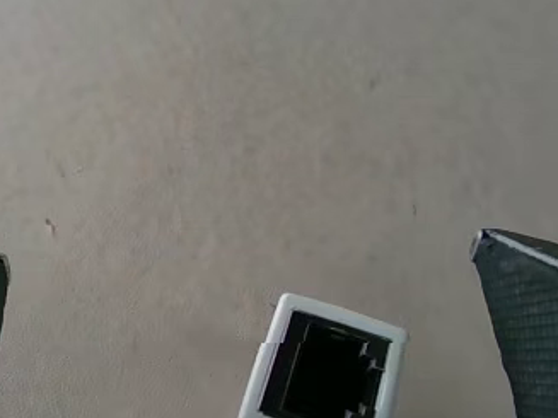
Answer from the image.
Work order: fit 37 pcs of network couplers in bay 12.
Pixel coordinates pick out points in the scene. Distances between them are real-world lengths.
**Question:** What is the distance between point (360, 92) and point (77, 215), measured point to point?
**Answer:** 71 mm

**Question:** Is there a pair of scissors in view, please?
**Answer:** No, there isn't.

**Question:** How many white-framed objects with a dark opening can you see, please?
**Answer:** There is one white-framed object with a dark opening.

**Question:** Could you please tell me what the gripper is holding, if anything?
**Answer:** Nothing

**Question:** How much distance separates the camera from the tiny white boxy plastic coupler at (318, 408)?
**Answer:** 90 mm

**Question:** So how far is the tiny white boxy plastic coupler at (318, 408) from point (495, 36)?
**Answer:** 121 mm

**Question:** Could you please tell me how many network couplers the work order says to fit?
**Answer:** The work order says to fit 37 pcs of network couplers.

